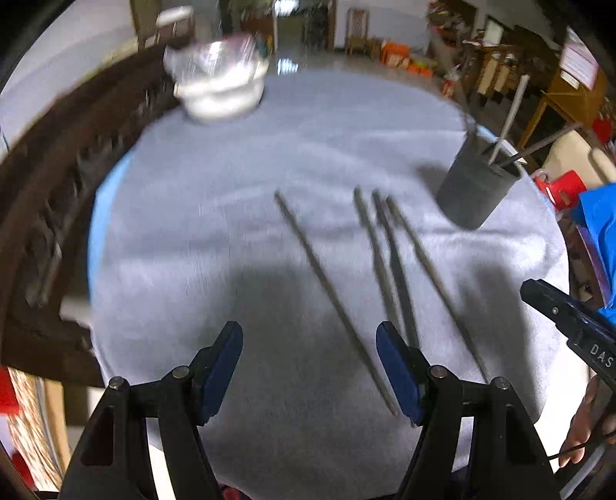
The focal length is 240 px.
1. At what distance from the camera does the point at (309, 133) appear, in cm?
33.2
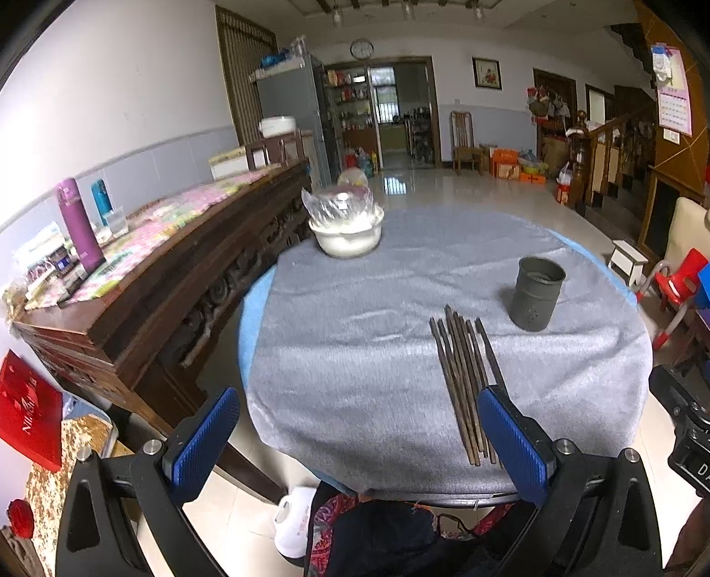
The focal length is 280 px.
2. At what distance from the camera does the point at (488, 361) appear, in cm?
36.0
